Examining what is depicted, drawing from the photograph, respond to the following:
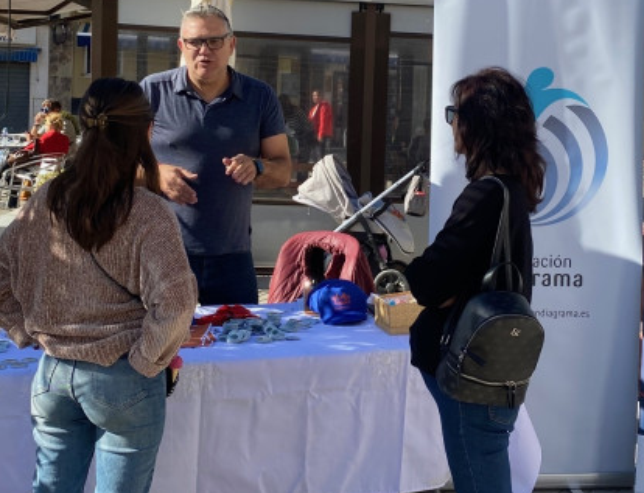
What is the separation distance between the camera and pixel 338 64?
9.32 m

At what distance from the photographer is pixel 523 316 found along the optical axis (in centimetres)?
254

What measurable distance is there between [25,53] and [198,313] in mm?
29233

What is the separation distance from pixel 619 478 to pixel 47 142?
32.4ft

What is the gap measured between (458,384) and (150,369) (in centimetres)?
75

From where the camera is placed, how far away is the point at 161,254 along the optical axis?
2471 mm

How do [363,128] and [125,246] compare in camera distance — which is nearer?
[125,246]

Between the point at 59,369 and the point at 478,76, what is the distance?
130 centimetres

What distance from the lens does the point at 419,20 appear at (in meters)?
9.35

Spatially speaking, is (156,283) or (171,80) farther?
(171,80)

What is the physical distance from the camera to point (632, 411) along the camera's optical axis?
4508mm

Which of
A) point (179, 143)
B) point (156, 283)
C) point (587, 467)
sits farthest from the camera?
point (587, 467)

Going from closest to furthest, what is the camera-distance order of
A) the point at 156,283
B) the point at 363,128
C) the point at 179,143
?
1. the point at 156,283
2. the point at 179,143
3. the point at 363,128

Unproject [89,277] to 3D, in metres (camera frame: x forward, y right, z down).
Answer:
(2.50, -0.55, 0.07)

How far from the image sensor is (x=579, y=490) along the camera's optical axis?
4.50 meters

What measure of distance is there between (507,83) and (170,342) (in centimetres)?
110

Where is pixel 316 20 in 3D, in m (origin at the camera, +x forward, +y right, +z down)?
(9.25, -0.05, -2.01)

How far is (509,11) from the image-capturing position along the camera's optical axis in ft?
14.1

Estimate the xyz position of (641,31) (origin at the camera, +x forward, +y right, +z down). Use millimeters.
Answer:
(4358, 1365, -918)

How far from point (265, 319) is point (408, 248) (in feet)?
12.5

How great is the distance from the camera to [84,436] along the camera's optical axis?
2626mm

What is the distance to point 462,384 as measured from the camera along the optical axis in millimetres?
2562

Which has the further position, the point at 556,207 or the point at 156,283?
the point at 556,207
